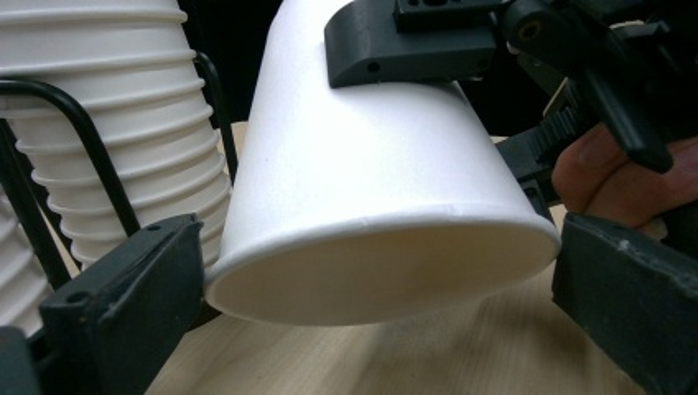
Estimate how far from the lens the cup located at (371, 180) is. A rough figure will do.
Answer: about 0.07 m
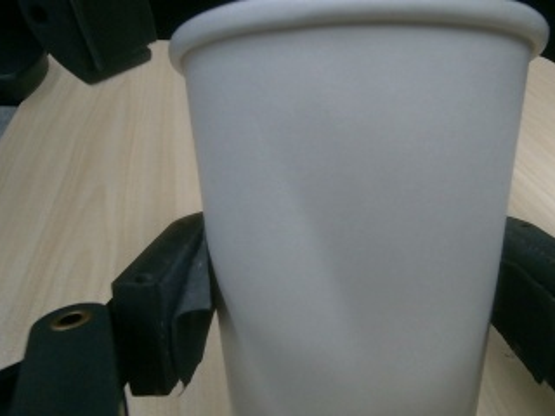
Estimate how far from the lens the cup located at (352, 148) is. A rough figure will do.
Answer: about 0.04 m
